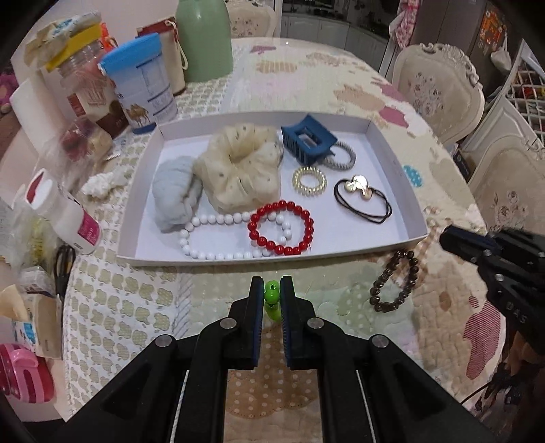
Suppose you list the objects from nearest to farthest relative to the camera. Is the pale scrunchie at pixel (176, 189) listed later than the green flask at pixel (216, 57)? -> no
Which of the pale scrunchie at pixel (176, 189) or the green flask at pixel (216, 57) has the larger y coordinate if y increases downward in the image? -> the pale scrunchie
If the camera's near clipping plane were pushed steadily outward, which of the green flask at pixel (216, 57) or the pale scrunchie at pixel (176, 189) would get clipped first? -> the pale scrunchie
